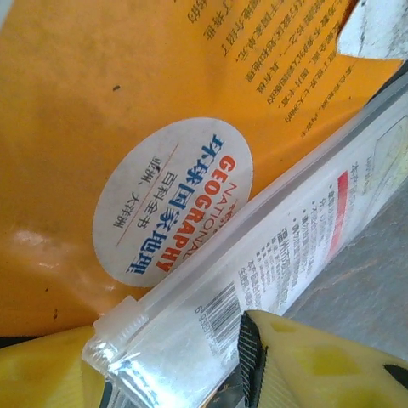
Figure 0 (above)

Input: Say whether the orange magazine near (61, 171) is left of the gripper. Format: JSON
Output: {"result": true}
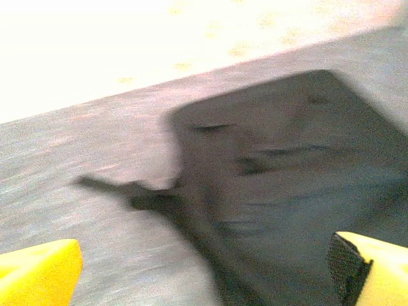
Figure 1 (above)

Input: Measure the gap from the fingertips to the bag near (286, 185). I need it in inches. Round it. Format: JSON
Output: {"result_in": 7}
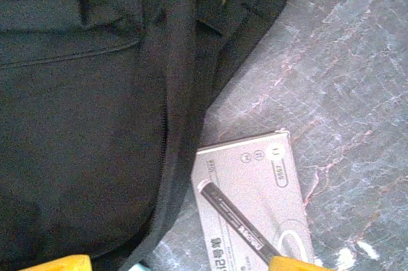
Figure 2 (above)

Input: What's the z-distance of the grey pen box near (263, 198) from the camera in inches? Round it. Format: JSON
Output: {"result_in": 9}
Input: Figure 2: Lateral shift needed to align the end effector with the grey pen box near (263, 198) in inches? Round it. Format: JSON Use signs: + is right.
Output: {"right_in": 3}
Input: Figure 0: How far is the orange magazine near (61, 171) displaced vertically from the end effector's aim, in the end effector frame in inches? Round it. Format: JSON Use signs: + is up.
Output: {"up_in": 2}
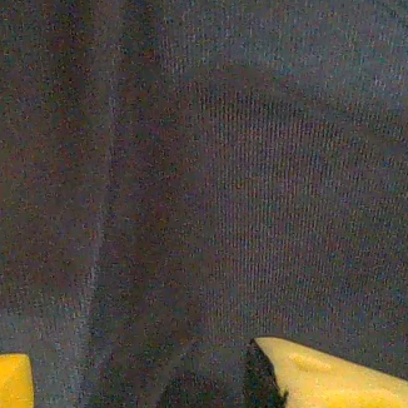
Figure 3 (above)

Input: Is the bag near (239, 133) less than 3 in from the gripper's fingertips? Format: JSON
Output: {"result": false}
